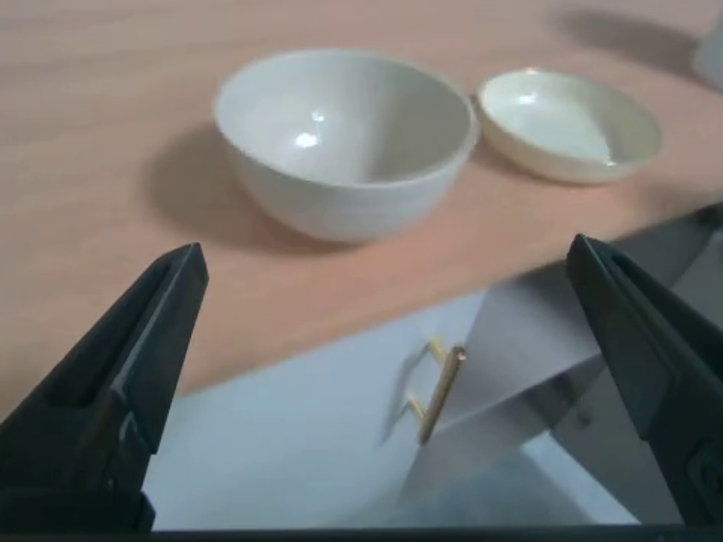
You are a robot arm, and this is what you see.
Query: Could you estimate how far the bowl located at (x=348, y=128) is from the camera? Roughly is fine.
Result: Around 35 centimeters.
Query: Hey, how wide's the bowl located at (x=348, y=128)? Roughly is fine.
Result: Around 14 centimeters.
